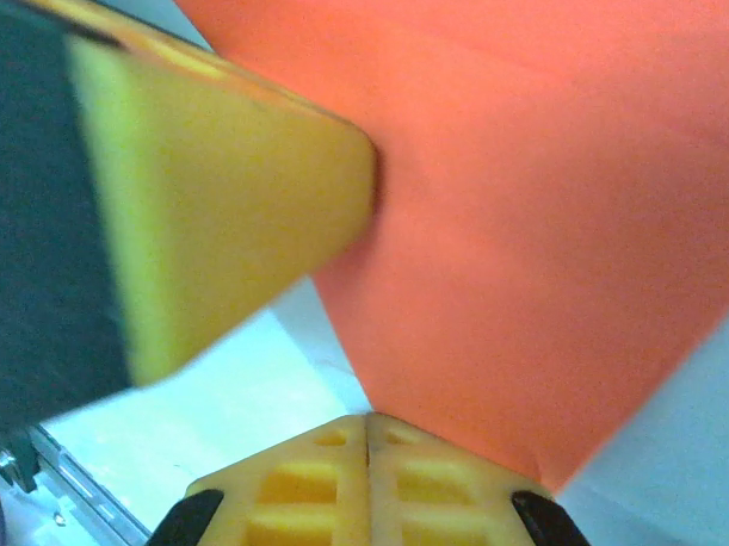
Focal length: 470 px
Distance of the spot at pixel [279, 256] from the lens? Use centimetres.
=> Approximately 6.0 cm
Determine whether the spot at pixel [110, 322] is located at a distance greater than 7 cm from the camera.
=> No
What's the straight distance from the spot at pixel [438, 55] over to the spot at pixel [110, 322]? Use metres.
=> Approximately 0.051 m
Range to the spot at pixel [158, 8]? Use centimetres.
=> Approximately 8.5 cm
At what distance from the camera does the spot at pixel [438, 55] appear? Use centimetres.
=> Approximately 6.1 cm
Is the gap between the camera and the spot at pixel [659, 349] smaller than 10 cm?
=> Yes
